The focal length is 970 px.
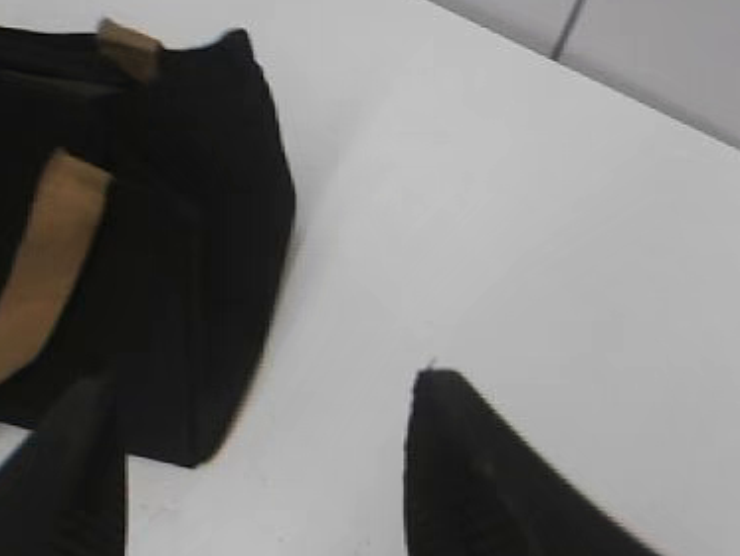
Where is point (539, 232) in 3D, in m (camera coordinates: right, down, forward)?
(0.098, -0.027, 0.579)

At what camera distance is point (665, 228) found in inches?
23.17

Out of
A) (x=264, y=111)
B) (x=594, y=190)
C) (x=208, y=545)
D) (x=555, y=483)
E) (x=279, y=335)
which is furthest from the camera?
(x=594, y=190)

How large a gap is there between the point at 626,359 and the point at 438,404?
1.507ft

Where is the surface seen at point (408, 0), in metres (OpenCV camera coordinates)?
(0.025, -0.184, 0.646)

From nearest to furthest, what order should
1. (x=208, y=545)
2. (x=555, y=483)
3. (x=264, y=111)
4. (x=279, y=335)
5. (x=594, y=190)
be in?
1. (x=555, y=483)
2. (x=264, y=111)
3. (x=208, y=545)
4. (x=279, y=335)
5. (x=594, y=190)

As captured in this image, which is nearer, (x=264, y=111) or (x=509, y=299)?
(x=264, y=111)

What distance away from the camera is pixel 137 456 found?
492 millimetres

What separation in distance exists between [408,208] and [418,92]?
0.085m

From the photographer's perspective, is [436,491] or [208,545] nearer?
[436,491]

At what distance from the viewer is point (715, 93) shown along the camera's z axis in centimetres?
61.0

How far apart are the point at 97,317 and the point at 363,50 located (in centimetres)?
29.7

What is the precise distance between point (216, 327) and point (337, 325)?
0.387 ft

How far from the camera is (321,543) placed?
19.25 inches

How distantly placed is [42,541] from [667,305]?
1.716ft

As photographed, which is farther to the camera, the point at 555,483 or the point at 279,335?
the point at 279,335

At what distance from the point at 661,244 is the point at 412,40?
20.1 centimetres

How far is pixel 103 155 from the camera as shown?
0.366 meters

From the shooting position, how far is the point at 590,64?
0.641m

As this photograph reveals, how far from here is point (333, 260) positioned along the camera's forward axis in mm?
558

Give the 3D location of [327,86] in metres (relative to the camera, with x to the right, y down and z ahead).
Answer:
(-0.027, -0.121, 0.611)

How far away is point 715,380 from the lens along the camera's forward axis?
1.802ft

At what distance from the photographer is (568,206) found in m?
0.589
